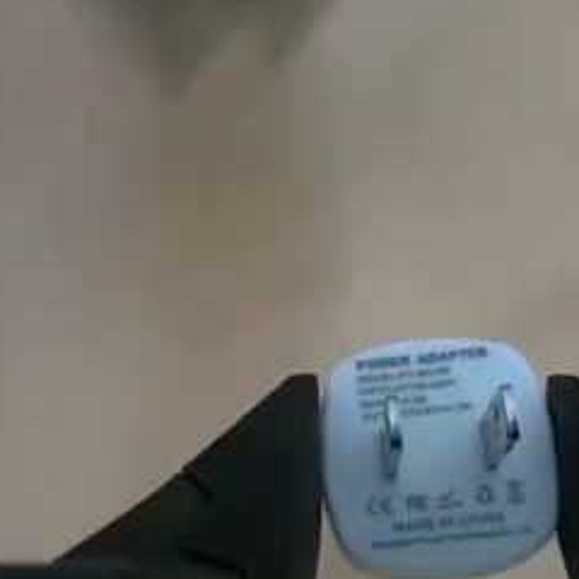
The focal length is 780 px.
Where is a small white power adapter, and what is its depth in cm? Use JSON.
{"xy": [435, 418], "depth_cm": 9.4}
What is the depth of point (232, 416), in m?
0.172
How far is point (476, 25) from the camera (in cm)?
22.3
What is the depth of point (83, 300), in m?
0.184
